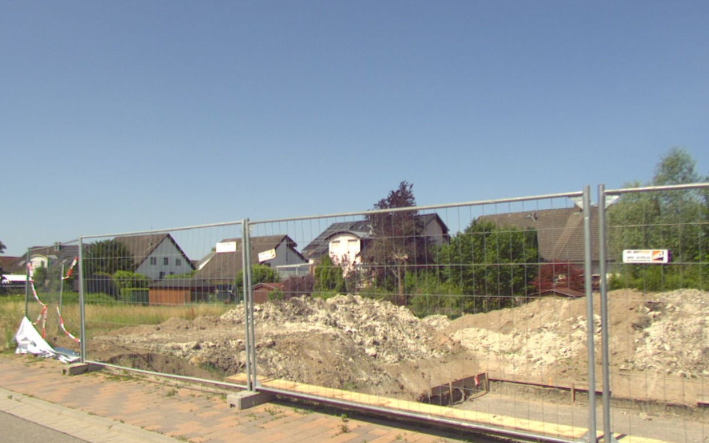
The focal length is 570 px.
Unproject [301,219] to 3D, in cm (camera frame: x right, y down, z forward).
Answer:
(-54, -2, 572)

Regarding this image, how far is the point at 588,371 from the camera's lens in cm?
2143

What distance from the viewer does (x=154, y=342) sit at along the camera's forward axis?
45.2ft

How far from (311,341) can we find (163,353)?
4.48 metres

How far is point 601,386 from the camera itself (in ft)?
66.8

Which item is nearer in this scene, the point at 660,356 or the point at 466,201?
the point at 466,201

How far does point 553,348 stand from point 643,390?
4.37m

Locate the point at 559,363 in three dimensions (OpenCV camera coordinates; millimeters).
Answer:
(7860, 5355, 22558)

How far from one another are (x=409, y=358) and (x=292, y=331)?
539 centimetres

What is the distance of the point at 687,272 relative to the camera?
3032 cm

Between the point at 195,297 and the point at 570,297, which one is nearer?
the point at 570,297

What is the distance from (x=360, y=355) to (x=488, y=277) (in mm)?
18983

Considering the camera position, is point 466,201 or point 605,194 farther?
point 466,201

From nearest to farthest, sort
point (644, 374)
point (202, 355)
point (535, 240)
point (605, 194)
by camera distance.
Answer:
point (605, 194), point (202, 355), point (644, 374), point (535, 240)

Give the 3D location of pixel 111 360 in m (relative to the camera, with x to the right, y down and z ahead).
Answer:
(-4.27, 2.37, 9.54)

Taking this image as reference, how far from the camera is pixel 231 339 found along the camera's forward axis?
14.6 meters

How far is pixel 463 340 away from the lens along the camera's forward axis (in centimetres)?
2575

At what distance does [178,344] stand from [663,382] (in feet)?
53.2

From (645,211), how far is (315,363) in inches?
908

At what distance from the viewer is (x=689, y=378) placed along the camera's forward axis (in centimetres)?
1975

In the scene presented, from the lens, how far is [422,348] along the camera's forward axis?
73.6 feet

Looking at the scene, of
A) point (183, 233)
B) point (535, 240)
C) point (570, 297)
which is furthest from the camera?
point (535, 240)

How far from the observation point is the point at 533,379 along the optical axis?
71.3ft
